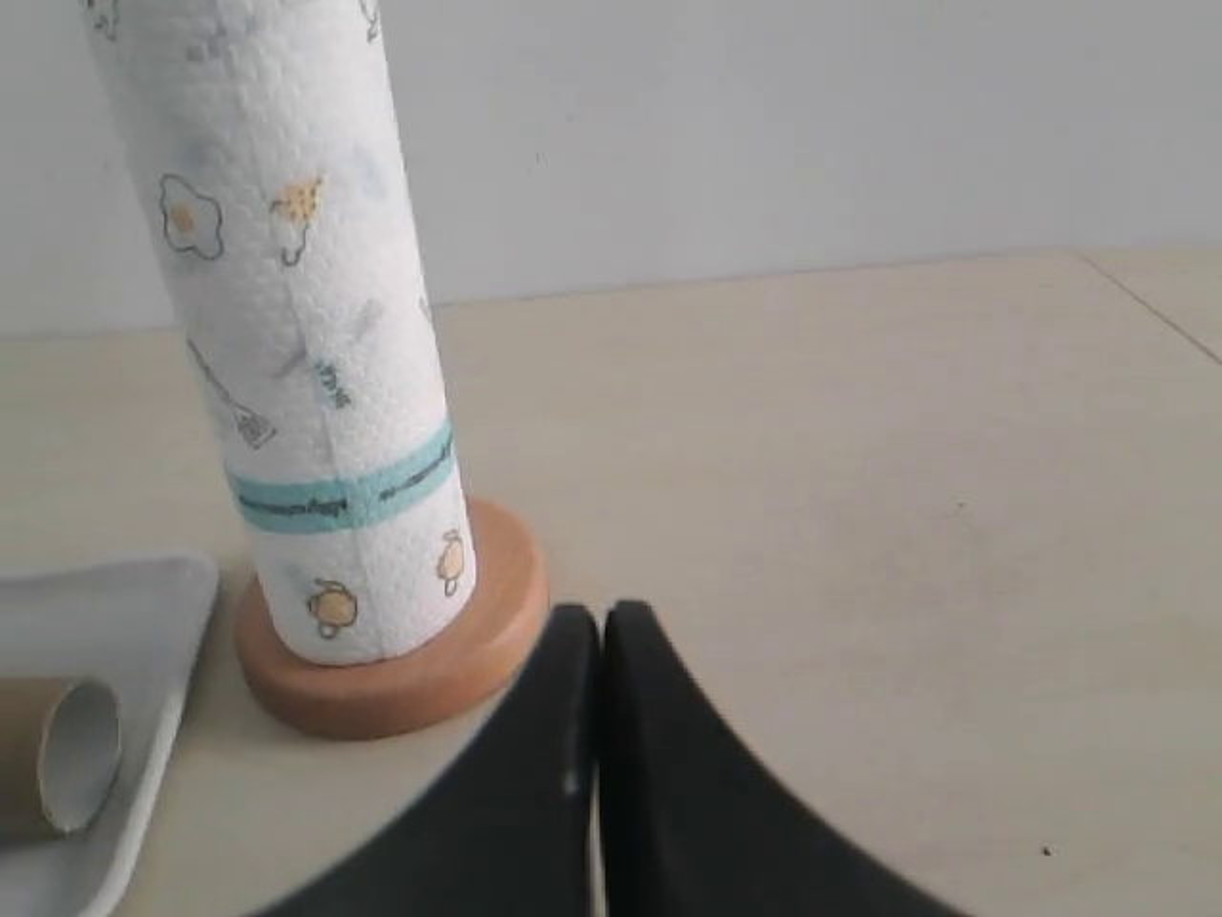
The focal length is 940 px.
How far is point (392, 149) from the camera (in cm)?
29.4
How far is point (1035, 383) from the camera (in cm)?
53.0
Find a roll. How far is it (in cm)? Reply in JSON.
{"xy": [62, 734], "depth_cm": 32.2}
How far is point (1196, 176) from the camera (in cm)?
65.1
